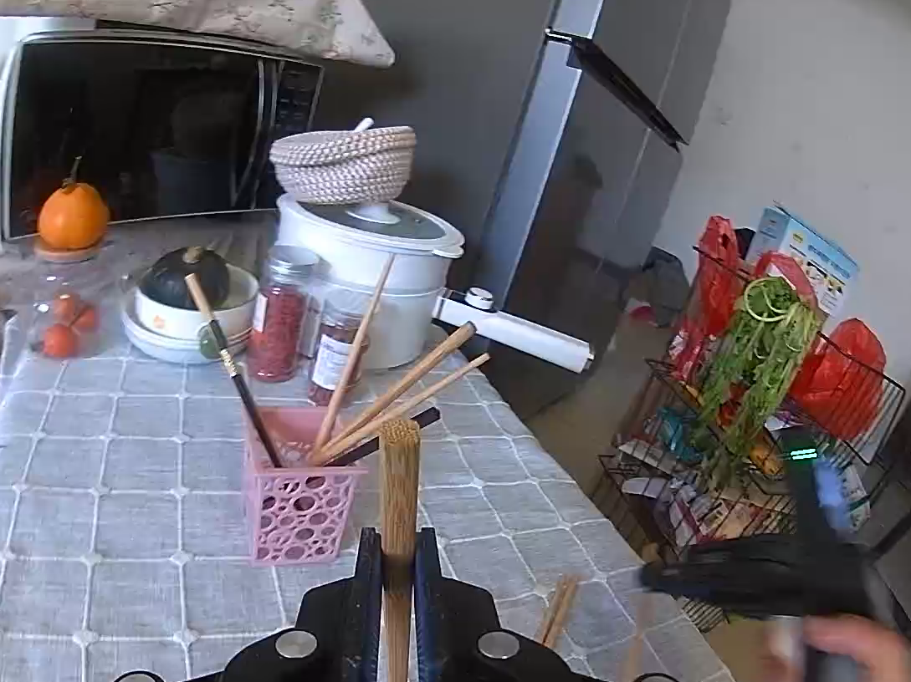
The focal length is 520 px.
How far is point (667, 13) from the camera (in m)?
0.649
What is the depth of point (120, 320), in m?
0.586
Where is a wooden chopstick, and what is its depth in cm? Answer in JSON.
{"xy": [417, 372], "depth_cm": 34.0}
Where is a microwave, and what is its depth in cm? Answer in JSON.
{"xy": [171, 123], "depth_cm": 54.1}
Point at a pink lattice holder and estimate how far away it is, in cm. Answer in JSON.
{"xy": [297, 511], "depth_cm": 35.5}
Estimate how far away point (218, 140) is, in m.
0.608
